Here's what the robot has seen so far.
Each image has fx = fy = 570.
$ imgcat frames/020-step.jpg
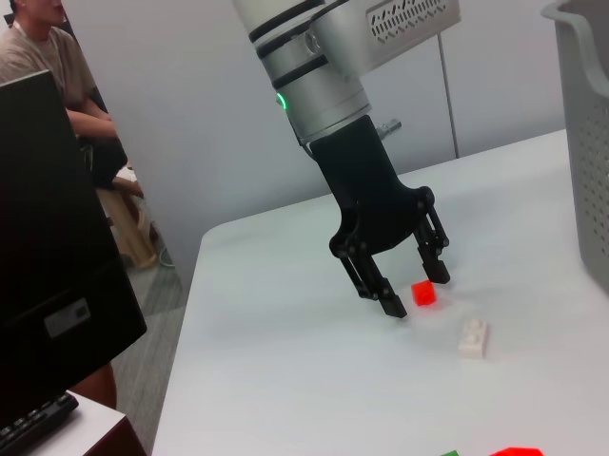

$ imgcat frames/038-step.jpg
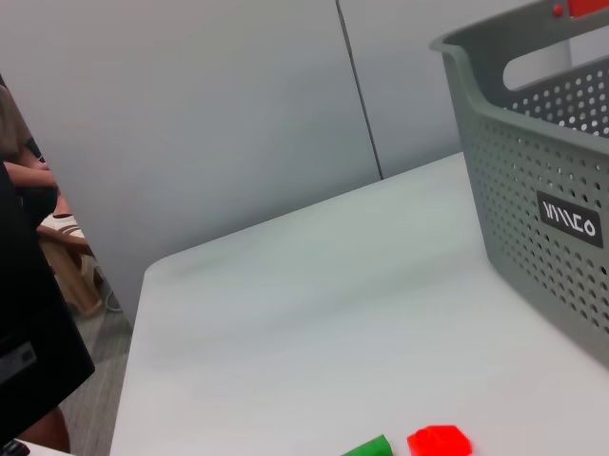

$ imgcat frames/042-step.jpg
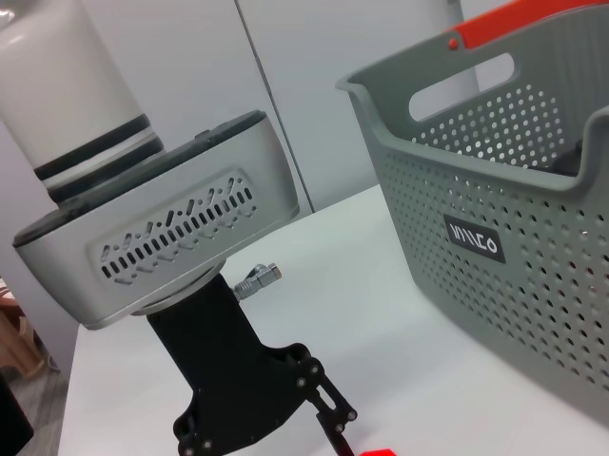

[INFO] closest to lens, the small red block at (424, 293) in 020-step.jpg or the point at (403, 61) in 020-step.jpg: small red block at (424, 293) in 020-step.jpg
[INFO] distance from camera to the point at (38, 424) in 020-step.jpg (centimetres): 73
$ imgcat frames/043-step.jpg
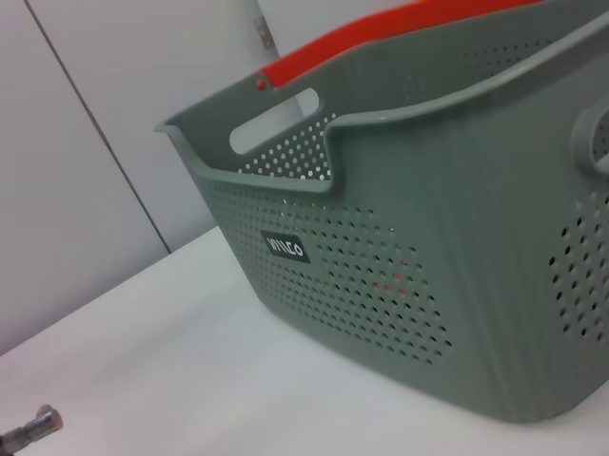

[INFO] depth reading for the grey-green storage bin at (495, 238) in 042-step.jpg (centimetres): 33
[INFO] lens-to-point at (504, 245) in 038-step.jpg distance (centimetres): 43
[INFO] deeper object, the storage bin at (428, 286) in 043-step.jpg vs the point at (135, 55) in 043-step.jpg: point at (135, 55) in 043-step.jpg
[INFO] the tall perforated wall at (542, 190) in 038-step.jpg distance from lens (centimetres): 34
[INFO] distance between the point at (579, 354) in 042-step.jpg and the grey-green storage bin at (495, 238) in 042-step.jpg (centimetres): 7
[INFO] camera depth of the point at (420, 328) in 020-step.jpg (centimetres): 43
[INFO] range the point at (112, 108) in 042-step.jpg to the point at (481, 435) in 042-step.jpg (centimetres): 28
